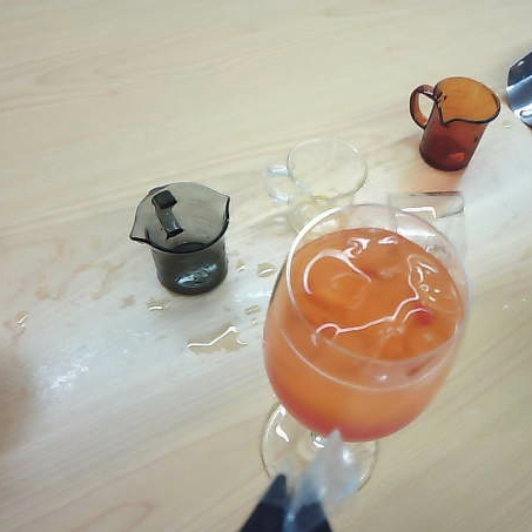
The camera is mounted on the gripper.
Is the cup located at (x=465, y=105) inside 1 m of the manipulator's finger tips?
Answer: yep
